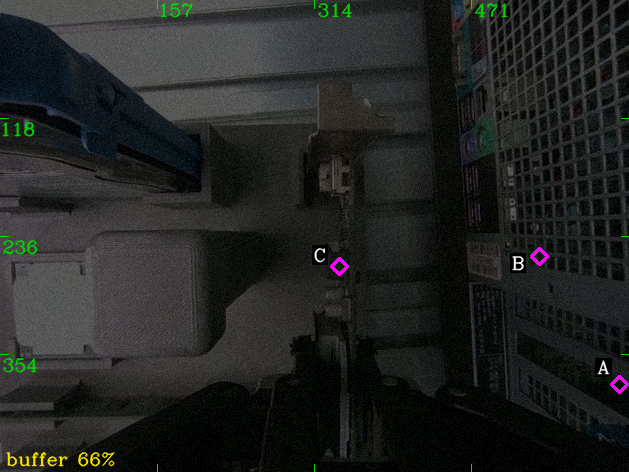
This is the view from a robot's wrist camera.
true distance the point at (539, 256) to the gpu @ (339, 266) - 0.08 m
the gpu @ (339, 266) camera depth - 0.15 m
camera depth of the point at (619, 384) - 0.13 m
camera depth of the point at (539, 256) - 0.15 m
